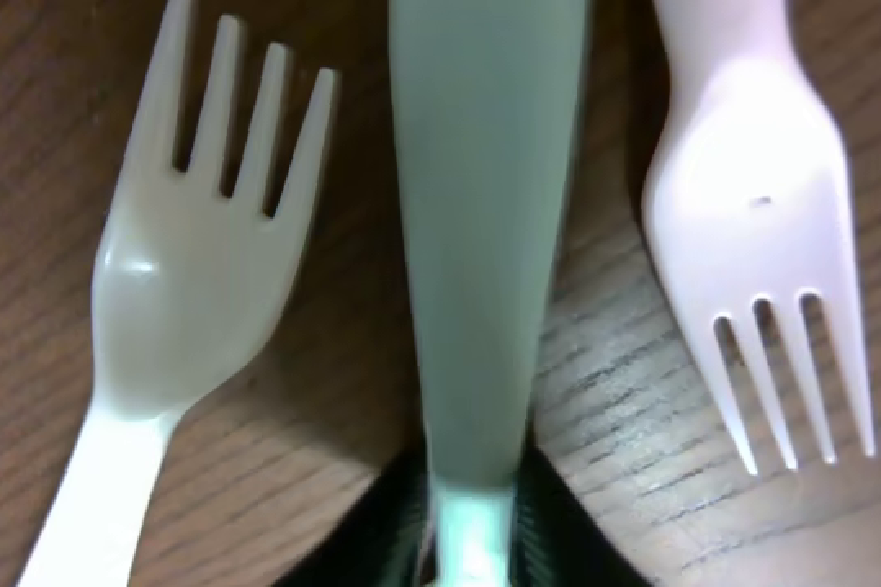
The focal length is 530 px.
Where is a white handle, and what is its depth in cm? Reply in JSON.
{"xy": [82, 556], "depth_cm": 10.5}
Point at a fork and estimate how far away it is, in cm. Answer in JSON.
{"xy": [746, 193], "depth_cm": 7.2}
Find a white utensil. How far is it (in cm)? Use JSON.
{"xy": [484, 56], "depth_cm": 6.5}
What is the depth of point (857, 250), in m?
0.08
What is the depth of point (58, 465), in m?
0.10
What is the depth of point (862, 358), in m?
0.09
